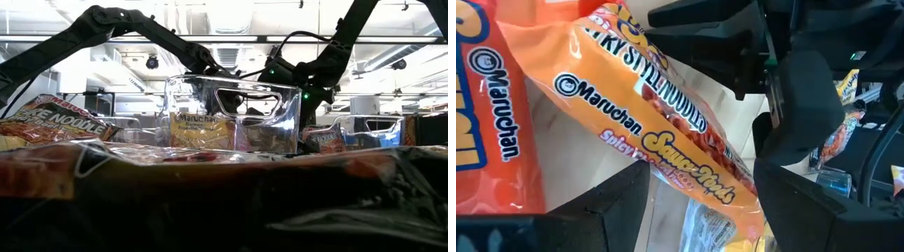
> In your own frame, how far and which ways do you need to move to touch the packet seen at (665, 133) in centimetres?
1.7 cm to the left, 1.8 cm up, 0.0 cm back.
